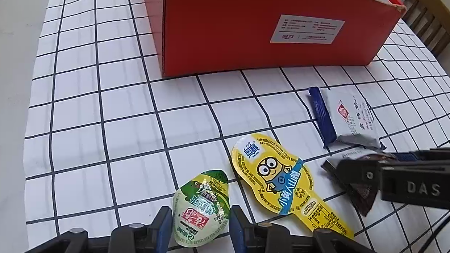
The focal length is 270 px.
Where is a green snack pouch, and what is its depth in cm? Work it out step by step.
Pixel: (200, 213)
Edge pixels: (200, 173), (202, 245)
Size in the image = sqrt((202 - 200)^2 + (245 - 173)^2) = 72 px
True size ≈ 4.3 cm
Distance from the camera = focal length * true size / size in the image = 270 * 4.3 / 72 = 16.1 cm
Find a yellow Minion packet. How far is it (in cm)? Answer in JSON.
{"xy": [286, 184], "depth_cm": 20.1}
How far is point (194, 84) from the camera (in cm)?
25.6
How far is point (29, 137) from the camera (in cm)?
20.9
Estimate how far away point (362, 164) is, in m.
0.17
